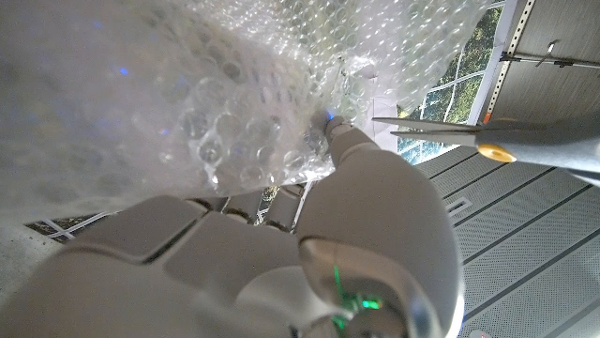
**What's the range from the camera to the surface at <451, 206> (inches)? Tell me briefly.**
The surface at <451, 206> sits 58.8 in from the camera.

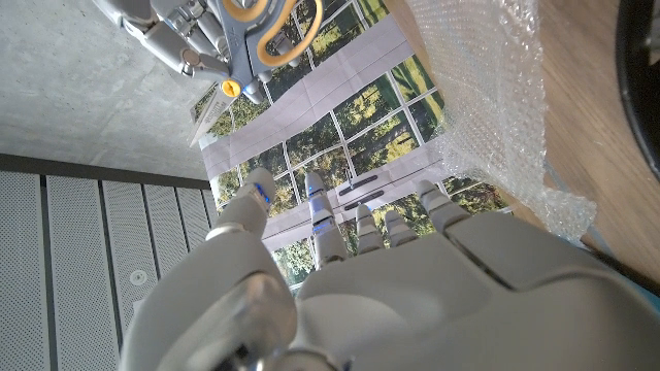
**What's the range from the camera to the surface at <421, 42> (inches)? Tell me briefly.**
The surface at <421, 42> sits 21.5 in from the camera.

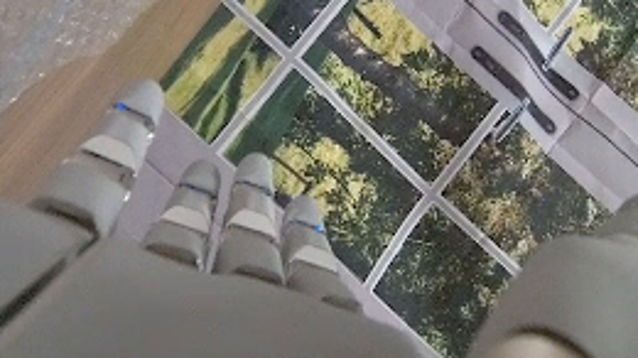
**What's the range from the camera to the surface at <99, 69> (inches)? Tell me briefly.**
The surface at <99, 69> sits 14.6 in from the camera.

